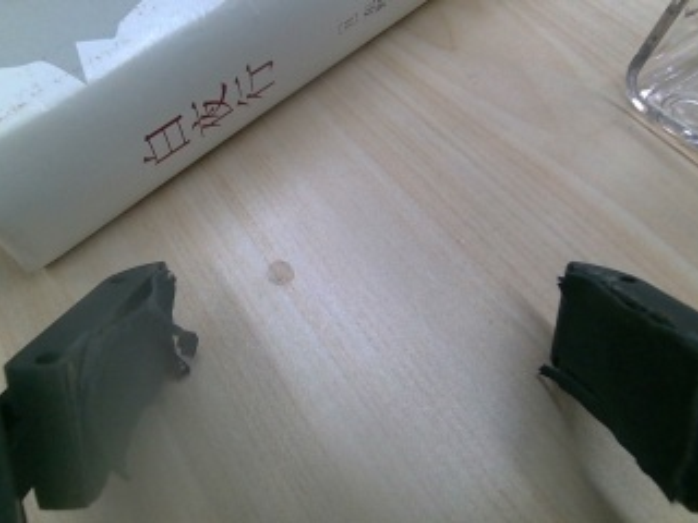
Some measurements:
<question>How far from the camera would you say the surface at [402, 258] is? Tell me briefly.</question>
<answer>Around 4.5 in.</answer>
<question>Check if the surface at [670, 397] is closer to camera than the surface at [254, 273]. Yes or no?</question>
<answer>yes</answer>
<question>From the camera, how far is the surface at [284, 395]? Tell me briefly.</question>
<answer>Maybe 3.9 in.</answer>
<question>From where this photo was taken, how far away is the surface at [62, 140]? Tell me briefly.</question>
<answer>3.7 in, roughly.</answer>
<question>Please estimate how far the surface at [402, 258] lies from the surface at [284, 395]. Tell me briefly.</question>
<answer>Looks like 1.7 in.</answer>
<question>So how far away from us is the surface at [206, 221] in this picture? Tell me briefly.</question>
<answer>Somewhere near 4.6 in.</answer>
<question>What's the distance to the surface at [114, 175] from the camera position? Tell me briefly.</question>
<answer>Roughly 4.2 in from the viewpoint.</answer>
